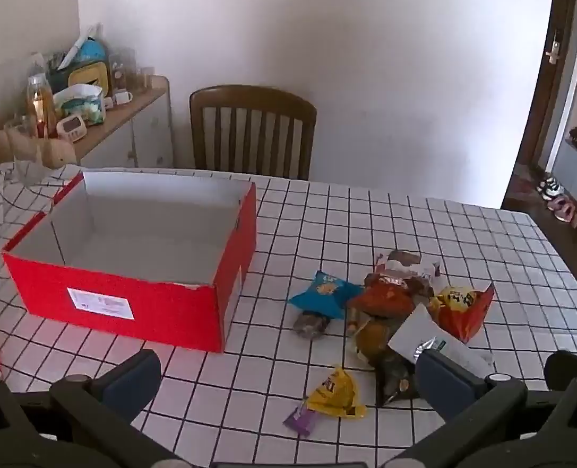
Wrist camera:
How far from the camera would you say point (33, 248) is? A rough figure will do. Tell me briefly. 43 cm or so.
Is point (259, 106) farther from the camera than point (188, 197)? yes
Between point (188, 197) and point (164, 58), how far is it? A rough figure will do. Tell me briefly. Around 91 cm.
